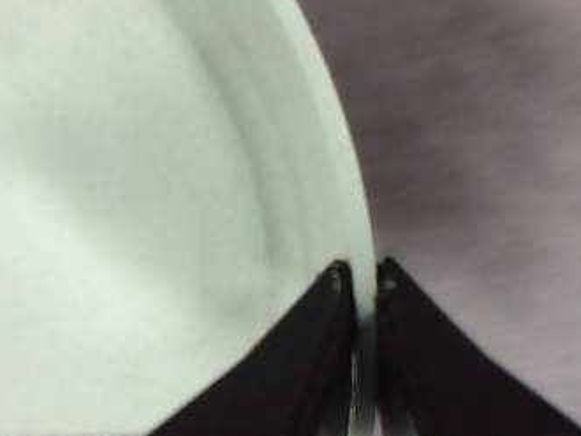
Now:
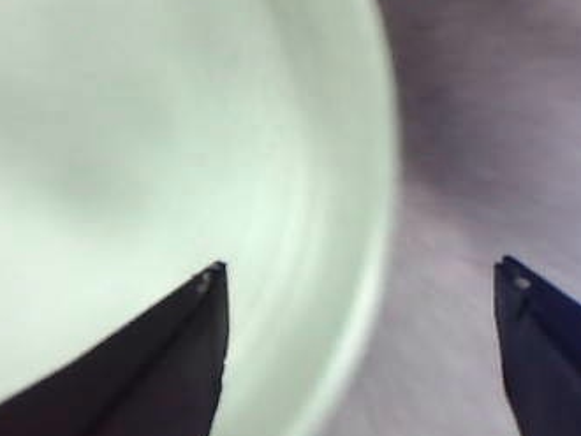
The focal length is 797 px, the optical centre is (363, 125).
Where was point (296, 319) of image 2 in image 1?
hidden
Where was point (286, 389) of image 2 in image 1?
out of view
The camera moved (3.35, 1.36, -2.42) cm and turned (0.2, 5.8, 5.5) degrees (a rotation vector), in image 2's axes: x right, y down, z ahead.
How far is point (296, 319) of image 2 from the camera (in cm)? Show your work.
In image 1: hidden, so can't triangulate
Depth ~ 19.0 cm
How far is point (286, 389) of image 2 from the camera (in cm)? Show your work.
In image 1: out of view, so can't triangulate
Depth ~ 18.4 cm
